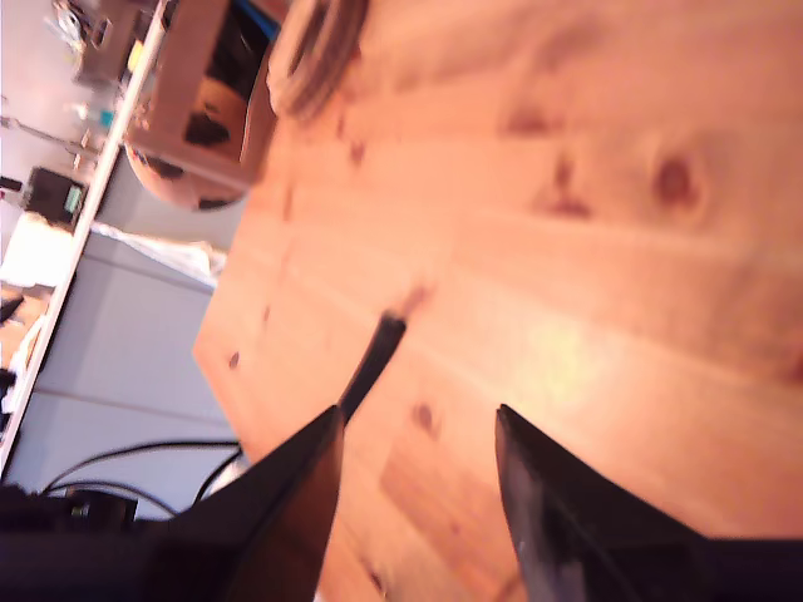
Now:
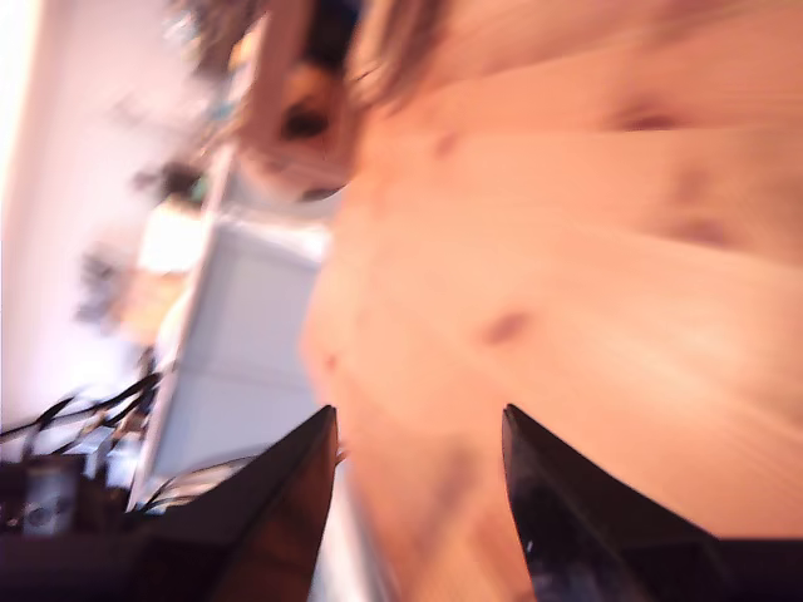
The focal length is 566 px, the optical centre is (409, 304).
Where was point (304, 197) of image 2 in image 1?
[201, 207]
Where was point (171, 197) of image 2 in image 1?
[38, 206]
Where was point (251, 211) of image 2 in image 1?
[132, 224]
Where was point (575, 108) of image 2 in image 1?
[475, 119]
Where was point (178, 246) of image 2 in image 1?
[45, 258]
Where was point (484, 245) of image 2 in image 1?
[395, 234]
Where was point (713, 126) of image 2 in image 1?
[581, 130]
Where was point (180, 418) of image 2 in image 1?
[37, 446]
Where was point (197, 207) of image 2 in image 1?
[68, 218]
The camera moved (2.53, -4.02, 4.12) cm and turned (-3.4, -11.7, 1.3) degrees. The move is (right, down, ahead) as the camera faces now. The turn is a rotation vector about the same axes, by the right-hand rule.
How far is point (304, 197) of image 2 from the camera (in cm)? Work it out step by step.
Same point in image 1: (201, 207)
Lens distortion: small
Corrected for the turn = (201, 207) rotated by (3.4, 11.7, -1.3) degrees = (321, 181)
Parallax in x = 321 - 304 = 17 px
Pixels from centre = 321 - 409 = -88 px
Depth = (focal length * move right - pixels from centre * move ahead) / parallax = (566 * 2.53 - (-88) * 4.12) / 17 = (1431.98 - (-362.56)) / 17 = 1794.54 / 17 = 105.6 cm
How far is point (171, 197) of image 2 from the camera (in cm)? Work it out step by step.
Same point in image 1: (38, 206)
Lens distortion: small
Corrected for the turn = (38, 206) rotated by (3.4, 11.7, -1.3) degrees = (180, 189)
Parallax in x = 180 - 171 = 9 px, too small to triangulate
Depth ≈ 215.1 cm
